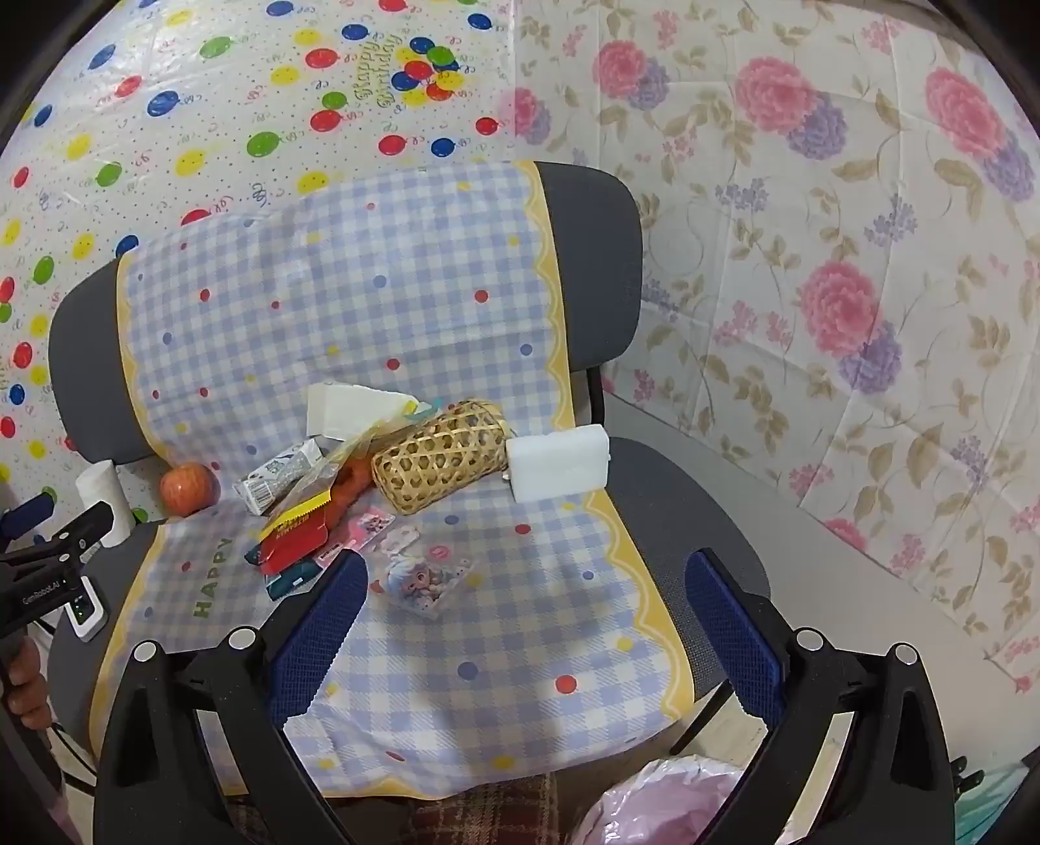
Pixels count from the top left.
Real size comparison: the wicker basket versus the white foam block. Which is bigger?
the wicker basket
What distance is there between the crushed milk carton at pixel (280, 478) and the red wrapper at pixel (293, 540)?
10.3 cm
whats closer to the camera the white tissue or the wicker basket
the wicker basket
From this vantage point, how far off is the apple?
38.2 cm
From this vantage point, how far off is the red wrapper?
29.9 cm
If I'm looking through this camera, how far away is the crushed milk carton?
36.9 cm
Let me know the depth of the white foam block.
40.2 cm
